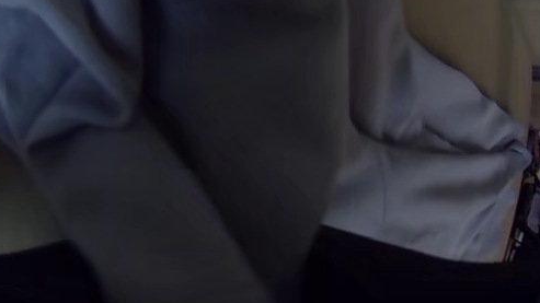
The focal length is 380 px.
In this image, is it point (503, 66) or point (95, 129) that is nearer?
point (95, 129)

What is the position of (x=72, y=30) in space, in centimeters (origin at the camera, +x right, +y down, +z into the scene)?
(-4.0, -2.5, 6.7)

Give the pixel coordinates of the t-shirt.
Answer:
[217,49]

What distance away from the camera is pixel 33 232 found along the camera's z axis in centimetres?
7.6

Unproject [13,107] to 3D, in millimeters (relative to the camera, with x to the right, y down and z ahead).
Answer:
(-54, -8, 67)

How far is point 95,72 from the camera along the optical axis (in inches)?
2.76

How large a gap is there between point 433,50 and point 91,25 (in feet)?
0.703

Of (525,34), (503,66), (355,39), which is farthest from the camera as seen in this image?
(525,34)

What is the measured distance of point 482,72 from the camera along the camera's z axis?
330 millimetres

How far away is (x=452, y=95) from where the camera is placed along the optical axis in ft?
0.723

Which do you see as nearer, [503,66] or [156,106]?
[156,106]

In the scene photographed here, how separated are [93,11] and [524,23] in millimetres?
686

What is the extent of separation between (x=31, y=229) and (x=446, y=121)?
0.227 meters

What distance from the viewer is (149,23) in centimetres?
7.9

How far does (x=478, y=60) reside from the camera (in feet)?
1.031

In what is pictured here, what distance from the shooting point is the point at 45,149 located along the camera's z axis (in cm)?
7.0

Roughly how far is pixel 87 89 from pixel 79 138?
1.0 centimetres

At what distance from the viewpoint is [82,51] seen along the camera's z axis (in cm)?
6.8
